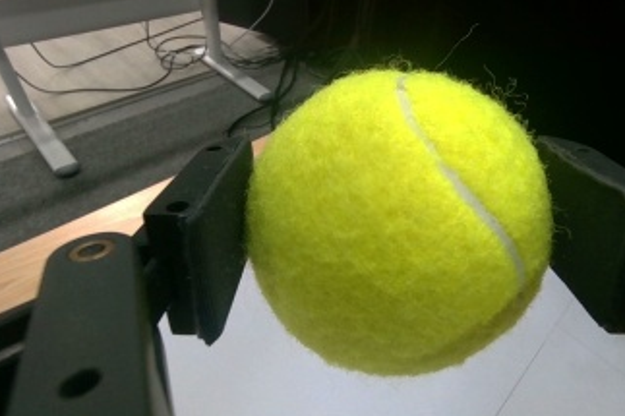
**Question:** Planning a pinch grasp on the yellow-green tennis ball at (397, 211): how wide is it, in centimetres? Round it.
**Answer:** roughly 7 cm

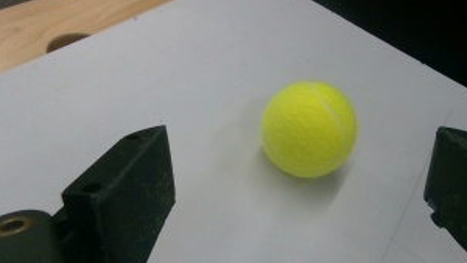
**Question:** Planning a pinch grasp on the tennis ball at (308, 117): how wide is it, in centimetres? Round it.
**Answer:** roughly 6 cm

